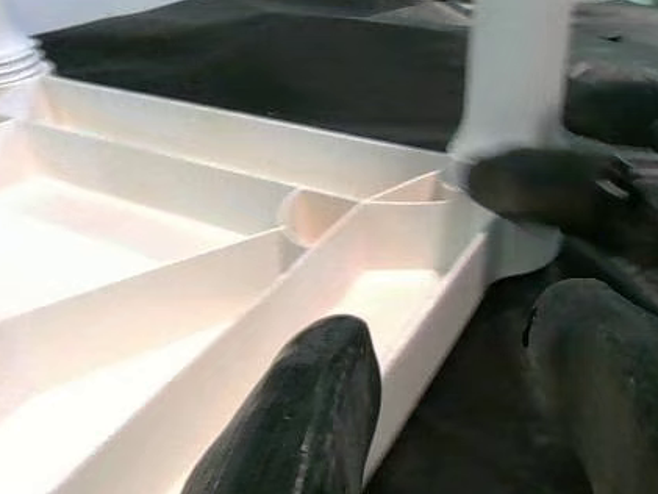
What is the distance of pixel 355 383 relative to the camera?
8.0cm

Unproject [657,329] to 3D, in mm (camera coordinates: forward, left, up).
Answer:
(71, -40, -10)

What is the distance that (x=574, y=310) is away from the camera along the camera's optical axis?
0.282 ft

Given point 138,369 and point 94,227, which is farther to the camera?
point 94,227

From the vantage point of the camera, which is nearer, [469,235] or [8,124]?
[469,235]

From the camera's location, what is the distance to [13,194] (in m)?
0.31

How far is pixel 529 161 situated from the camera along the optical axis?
192 mm

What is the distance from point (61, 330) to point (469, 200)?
0.13 m

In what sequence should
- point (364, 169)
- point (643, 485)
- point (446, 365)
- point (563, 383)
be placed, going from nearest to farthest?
point (643, 485), point (563, 383), point (446, 365), point (364, 169)

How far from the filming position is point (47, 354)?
18.6 centimetres

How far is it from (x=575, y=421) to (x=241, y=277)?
0.14 meters

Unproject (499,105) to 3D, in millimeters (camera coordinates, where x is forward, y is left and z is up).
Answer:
(203, -57, 47)

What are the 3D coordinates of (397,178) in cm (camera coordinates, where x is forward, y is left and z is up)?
(23.8, -2.7, 2.6)

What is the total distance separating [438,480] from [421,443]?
0.01m

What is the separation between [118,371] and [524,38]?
163mm

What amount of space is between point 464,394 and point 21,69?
0.29 metres

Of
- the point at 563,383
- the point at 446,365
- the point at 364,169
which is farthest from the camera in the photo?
the point at 364,169

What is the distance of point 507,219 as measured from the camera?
201 millimetres

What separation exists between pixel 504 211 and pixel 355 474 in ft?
0.45

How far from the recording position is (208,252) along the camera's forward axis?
20.3 cm

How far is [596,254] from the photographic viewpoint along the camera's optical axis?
0.21 m

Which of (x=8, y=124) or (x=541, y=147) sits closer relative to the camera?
(x=541, y=147)

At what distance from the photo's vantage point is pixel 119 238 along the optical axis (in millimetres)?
269
